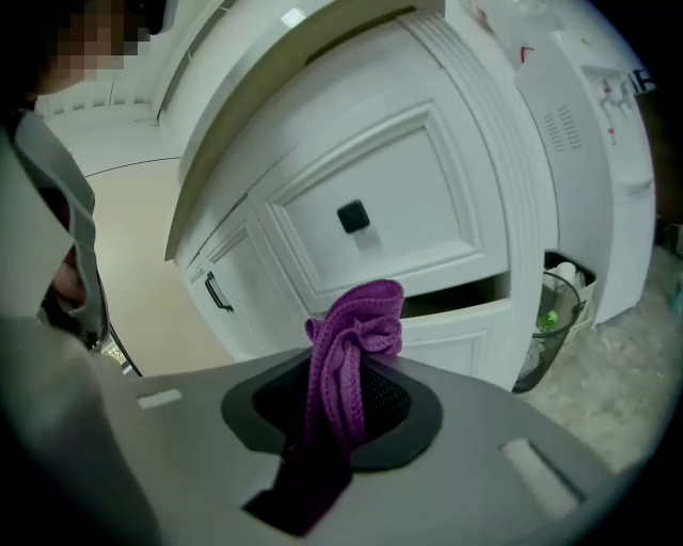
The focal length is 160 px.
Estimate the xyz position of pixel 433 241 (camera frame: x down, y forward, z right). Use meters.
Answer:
(-0.031, 0.162, 0.103)

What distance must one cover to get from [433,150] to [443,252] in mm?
106

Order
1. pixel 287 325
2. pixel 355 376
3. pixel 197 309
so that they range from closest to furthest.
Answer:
pixel 355 376, pixel 287 325, pixel 197 309

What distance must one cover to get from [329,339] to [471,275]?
171mm

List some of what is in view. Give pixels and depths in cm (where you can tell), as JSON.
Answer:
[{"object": "wire mesh waste bin", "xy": [559, 309]}, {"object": "white panelled sink cabinet", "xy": [395, 202], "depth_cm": 16.1}, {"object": "black bar handle", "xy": [217, 290], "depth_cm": 40.5}, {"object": "crumpled purple knitted cloth", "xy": [359, 320], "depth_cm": 9.8}, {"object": "small square black knob", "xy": [354, 219], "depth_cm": 16.8}]

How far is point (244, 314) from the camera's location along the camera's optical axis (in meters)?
0.39

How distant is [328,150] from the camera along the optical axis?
15.6 cm

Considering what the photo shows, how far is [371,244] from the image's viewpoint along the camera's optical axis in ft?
0.62

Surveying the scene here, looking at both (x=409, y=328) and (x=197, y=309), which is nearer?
(x=409, y=328)

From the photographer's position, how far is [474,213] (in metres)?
0.13

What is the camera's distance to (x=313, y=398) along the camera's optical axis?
0.252 ft

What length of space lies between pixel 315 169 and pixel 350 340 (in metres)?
0.18

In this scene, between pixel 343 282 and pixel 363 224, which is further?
pixel 343 282

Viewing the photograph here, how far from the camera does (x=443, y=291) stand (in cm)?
18.7

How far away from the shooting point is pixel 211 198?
0.27 meters

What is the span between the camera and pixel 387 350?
0.10m

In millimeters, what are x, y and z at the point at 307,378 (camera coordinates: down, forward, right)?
(66, 87, -20)

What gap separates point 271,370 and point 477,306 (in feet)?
0.77
